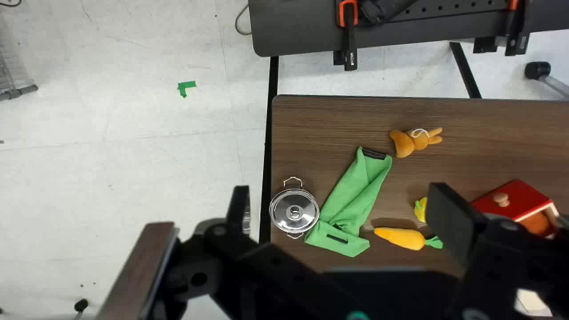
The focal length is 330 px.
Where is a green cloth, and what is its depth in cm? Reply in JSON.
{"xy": [332, 234], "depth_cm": 69.8}
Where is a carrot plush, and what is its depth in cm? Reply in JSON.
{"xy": [407, 238], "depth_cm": 70.6}
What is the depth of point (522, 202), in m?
0.616
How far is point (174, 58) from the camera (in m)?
1.308
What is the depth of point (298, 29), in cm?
62.6
